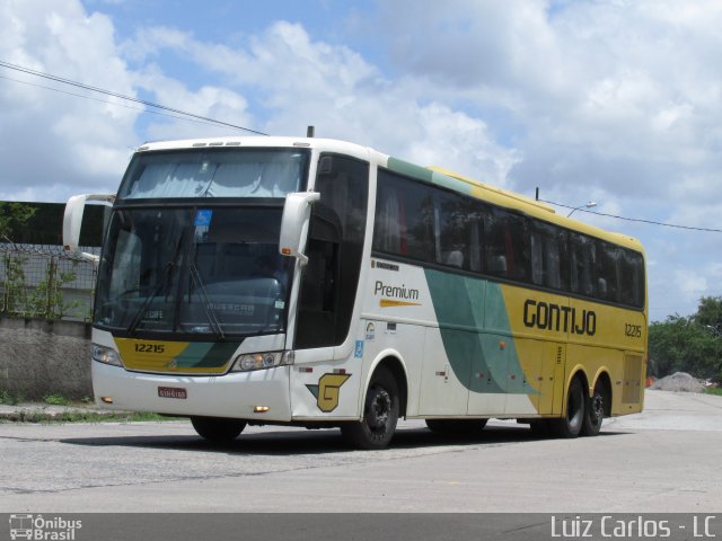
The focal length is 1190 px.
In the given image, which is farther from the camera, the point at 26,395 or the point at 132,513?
the point at 26,395

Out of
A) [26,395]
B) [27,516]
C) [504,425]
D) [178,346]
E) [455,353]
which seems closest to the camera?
[27,516]

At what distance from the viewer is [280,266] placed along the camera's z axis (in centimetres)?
1276

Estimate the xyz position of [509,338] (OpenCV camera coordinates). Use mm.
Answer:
(2247, 1034, 18047)

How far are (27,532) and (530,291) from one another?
495 inches

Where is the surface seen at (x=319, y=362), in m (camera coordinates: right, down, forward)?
(-0.46, 1.02, 13.20)

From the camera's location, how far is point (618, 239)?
74.9 ft

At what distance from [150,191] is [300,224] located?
2528mm

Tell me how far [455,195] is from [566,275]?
4401 mm

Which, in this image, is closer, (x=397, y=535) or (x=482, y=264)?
(x=397, y=535)

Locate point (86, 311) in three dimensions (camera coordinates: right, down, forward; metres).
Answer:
(-5.17, 0.78, 22.44)

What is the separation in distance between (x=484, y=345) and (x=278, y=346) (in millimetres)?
5333

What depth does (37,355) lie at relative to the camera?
2095cm

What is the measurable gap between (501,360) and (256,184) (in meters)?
6.06

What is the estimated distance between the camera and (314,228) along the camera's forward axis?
516 inches

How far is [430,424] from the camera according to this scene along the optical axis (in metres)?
19.6

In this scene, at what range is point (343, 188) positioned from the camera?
1363 cm

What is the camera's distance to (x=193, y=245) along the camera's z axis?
43.0 feet

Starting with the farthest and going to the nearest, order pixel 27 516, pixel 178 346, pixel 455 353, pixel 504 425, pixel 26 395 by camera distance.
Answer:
pixel 504 425
pixel 26 395
pixel 455 353
pixel 178 346
pixel 27 516

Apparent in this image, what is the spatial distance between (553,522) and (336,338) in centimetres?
533

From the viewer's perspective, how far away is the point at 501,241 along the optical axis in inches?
699

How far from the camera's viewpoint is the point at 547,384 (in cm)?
1947
